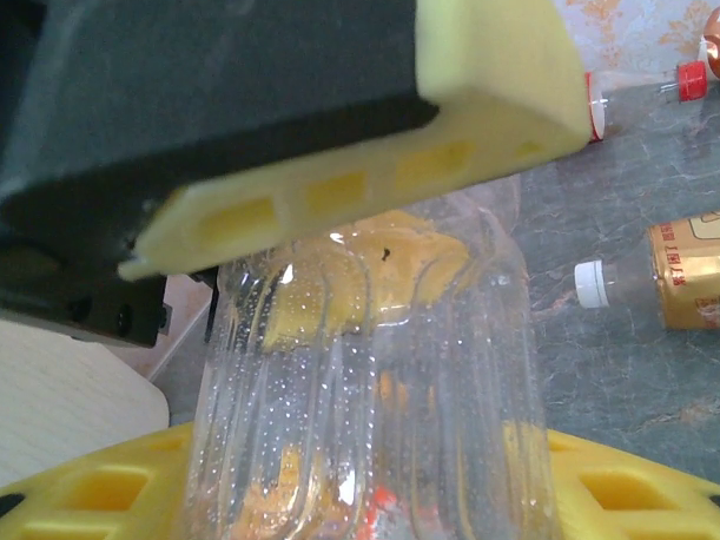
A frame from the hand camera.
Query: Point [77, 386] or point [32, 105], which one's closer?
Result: The closer one is point [32, 105].
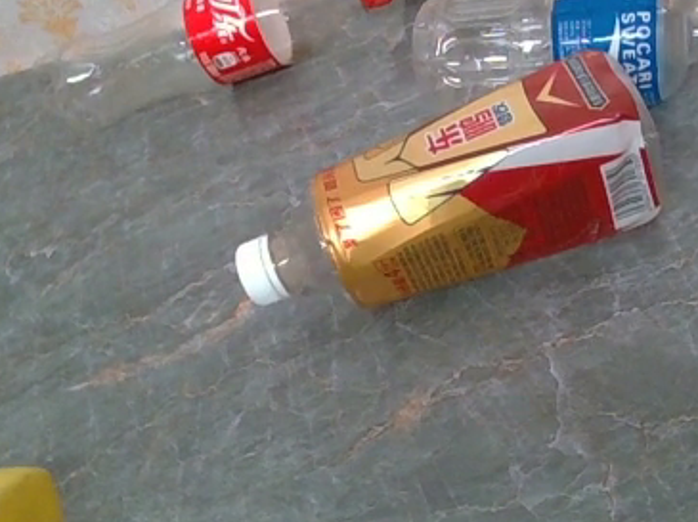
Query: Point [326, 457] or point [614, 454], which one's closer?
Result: The closer one is point [614, 454].
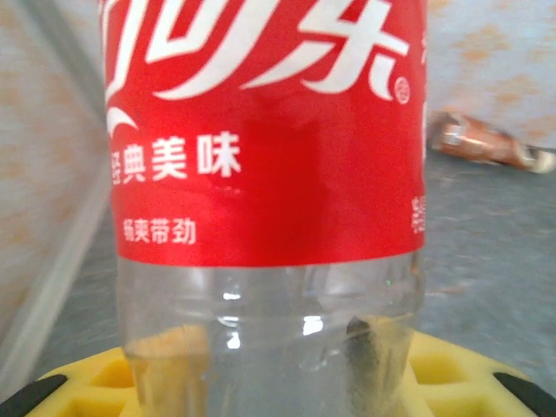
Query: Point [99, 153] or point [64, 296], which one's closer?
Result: The closer one is point [64, 296].
